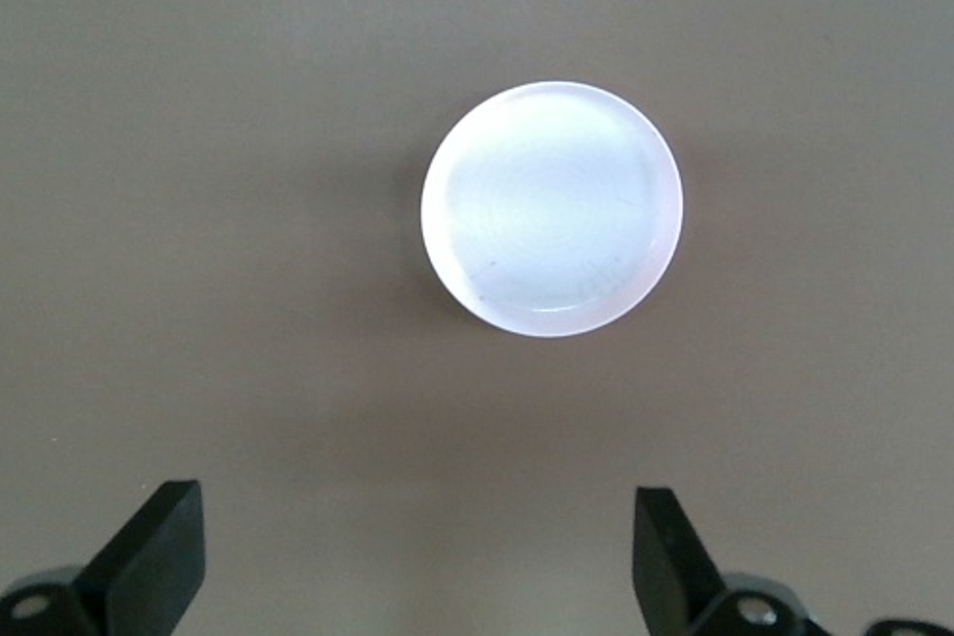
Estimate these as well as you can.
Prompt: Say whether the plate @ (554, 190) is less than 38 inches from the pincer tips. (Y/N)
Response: Y

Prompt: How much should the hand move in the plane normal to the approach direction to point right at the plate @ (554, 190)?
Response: 2.9 inches right / 2.0 inches up

